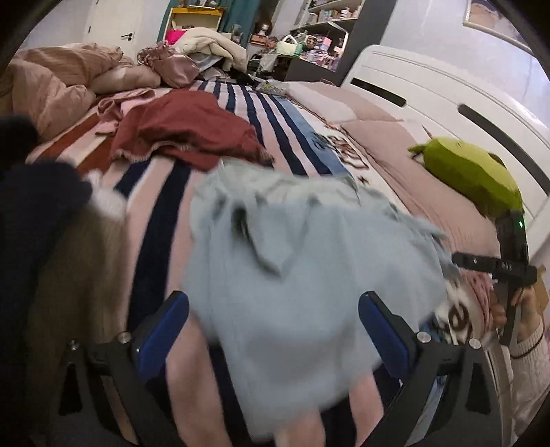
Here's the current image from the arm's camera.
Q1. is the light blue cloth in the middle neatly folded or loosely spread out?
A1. it's loosely spread out with some creases and folds.

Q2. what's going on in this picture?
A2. a gripper with blue-tipped fingers is over a bed with a striped cover and a light blue cloth on it, with more fabric piled around and another gripper device held at the right.

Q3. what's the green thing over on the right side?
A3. a green cushion or pillow

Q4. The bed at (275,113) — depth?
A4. 0.677 m.

